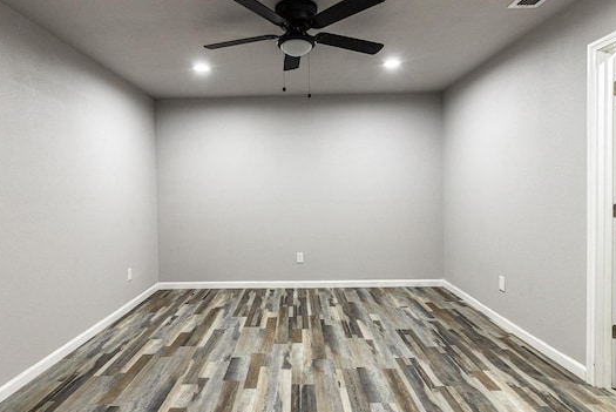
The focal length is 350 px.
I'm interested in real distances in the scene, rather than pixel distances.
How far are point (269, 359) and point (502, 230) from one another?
2357mm

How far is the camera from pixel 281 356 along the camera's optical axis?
8.85 ft

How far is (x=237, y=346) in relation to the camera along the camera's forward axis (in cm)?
288

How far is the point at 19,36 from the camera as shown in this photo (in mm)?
2367

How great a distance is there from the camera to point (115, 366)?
2590 millimetres

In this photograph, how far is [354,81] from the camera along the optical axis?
13.1ft

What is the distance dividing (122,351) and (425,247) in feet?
11.7

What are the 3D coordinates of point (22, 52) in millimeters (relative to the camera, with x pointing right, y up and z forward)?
(-1986, 1074, 2398)

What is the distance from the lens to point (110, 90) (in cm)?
354

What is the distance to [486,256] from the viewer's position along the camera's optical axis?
11.6 feet

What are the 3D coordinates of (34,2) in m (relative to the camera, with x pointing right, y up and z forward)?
(-1.78, 1.32, 2.22)

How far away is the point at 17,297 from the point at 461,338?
131 inches

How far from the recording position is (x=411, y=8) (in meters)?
2.36

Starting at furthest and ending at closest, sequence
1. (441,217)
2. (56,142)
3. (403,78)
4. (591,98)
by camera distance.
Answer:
(441,217) > (403,78) > (56,142) > (591,98)

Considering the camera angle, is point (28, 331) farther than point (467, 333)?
No

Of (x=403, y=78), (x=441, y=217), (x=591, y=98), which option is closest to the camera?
(x=591, y=98)

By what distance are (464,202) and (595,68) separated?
80.0 inches

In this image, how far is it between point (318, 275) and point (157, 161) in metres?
2.63

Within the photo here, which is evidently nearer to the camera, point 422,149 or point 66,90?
point 66,90

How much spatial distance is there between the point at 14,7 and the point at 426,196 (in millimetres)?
4387

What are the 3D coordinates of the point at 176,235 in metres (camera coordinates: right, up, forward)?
(-1.76, -0.38, 4.68)

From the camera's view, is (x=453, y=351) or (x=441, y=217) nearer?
(x=453, y=351)

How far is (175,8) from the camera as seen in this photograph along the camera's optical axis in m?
2.32
